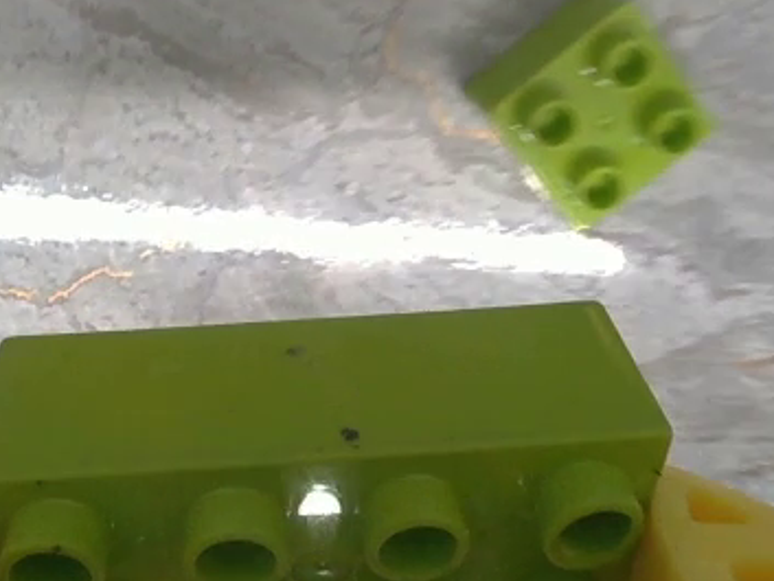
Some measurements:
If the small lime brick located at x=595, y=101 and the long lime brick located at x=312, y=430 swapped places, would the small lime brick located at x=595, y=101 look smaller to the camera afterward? no
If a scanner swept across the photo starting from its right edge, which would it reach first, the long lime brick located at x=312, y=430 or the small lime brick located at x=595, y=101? the small lime brick
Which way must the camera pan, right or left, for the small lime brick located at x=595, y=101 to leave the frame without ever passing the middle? left
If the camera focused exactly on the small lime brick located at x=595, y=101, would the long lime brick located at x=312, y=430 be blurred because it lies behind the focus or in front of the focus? in front of the focus
